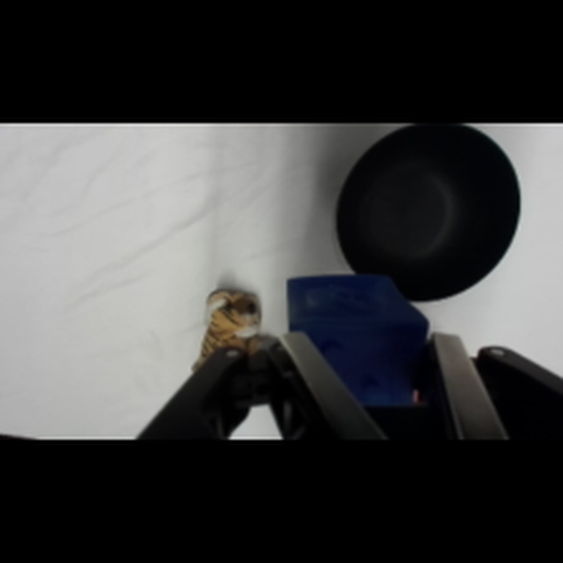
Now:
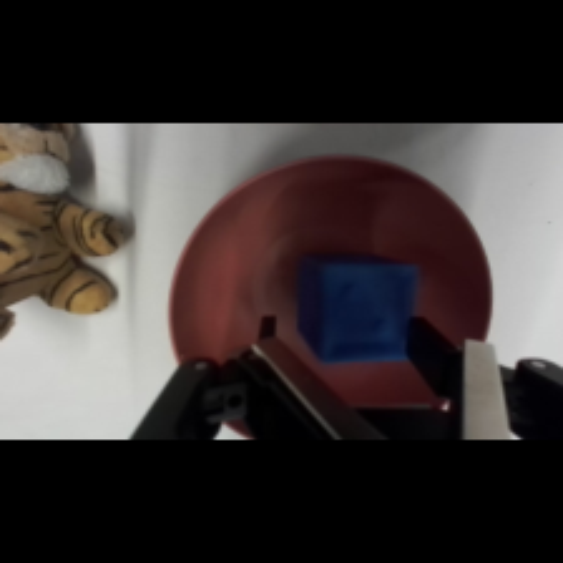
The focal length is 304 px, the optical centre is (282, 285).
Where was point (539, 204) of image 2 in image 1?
[493, 335]
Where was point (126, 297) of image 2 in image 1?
hidden
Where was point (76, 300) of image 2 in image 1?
hidden
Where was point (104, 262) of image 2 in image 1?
hidden
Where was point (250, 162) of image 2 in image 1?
hidden
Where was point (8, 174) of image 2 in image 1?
[240, 334]
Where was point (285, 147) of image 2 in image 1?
hidden
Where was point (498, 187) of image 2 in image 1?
[469, 326]
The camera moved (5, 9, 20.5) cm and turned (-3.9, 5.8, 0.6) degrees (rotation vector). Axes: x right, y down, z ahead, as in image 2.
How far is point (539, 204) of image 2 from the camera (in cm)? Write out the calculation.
In image 1: (493, 335)
Lens distortion: small
Without the rotation = (493, 335) rotated by (3.9, -5.8, -0.6) degrees = (449, 310)
Parallax in y = 310 − 204 = 106 px
Pixels from centre = 310 − 285 = 25 px
Depth = (focal length × move down − pixels from centre × move ahead) / parallax = (304 × 9 − 25 × 20.5) / 106 = (2736 − 512.5) / 106 = 2223.5 / 106 = 21.0 cm
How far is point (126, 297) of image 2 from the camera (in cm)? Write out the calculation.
In image 1: hidden, so can't triangulate
Depth ≈ 21.7 cm
